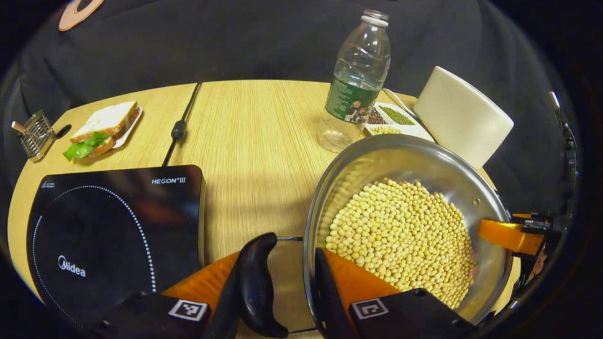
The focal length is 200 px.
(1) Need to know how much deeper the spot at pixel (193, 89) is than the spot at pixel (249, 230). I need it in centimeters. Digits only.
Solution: 15
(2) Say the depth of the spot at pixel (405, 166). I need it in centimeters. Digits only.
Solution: 22
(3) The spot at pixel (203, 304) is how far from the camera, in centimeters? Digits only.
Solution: 6
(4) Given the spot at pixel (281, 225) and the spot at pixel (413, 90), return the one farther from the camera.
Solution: spot at pixel (413, 90)
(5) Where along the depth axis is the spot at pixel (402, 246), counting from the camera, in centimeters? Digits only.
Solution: 18
